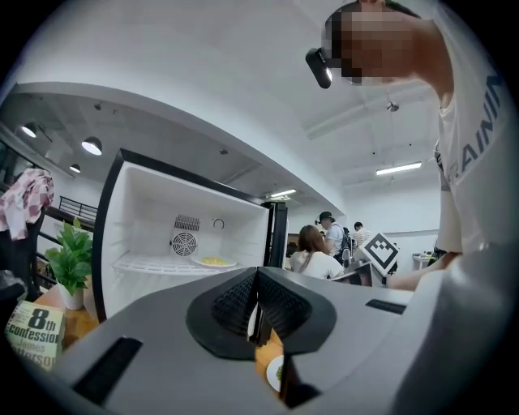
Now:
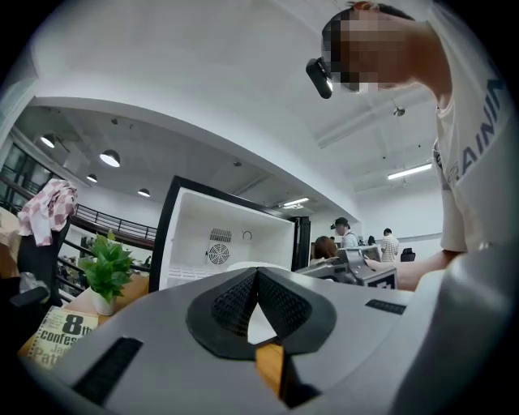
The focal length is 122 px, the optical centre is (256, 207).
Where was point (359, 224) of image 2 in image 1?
[344, 218]
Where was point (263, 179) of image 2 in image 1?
[251, 169]
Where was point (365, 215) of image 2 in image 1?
[351, 209]
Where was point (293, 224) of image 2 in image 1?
[267, 210]
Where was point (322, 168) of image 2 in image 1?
[310, 160]
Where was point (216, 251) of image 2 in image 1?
[181, 241]
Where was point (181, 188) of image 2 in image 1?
[125, 162]
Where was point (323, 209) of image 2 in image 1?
[311, 202]
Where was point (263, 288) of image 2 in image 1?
on the gripper
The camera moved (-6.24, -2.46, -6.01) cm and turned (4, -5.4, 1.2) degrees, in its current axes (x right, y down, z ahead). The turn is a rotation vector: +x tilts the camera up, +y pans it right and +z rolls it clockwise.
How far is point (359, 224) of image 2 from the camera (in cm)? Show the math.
In image 1: (344, 218)
Lens distortion: too large to triangulate
Depth ≈ 341.3 cm
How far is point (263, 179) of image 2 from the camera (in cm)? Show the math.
In image 1: (251, 169)
Lens distortion: small
With the camera's turn undone = (251, 169) rotated by (-4, 5.4, -1.2) degrees = (262, 178)
Disparity in x = 262 - 263 = -1 px, too small to triangulate
Depth ≈ 345.1 cm
